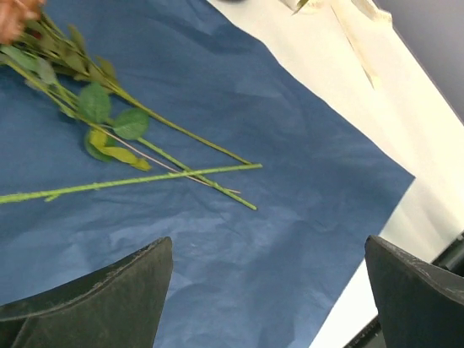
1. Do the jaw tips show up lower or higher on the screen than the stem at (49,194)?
lower
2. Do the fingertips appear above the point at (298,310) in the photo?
yes
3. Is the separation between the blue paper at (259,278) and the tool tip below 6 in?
no
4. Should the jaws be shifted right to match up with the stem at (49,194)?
no
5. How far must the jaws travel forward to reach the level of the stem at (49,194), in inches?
5.4 in
